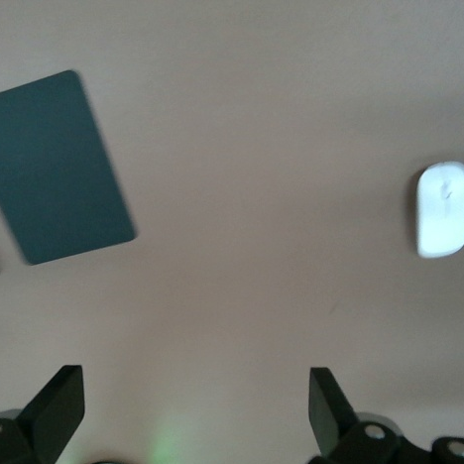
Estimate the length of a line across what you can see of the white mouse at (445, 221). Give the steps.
Physical span ≈ 11.1 cm
Edge pixels: (445, 162), (445, 255)
Apparent span = 255 − 162 = 93 px
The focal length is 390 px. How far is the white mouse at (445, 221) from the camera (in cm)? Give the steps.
Distance = focal length × physical span / apparent span = 390 × 11.1 / 93 = 46.5 cm
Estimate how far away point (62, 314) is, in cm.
53.7
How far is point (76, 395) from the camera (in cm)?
14.6
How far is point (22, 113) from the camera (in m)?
0.438
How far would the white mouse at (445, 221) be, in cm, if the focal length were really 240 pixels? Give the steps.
Distance = focal length × physical span / apparent span = 240 × 11.1 / 93 = 28.6 cm
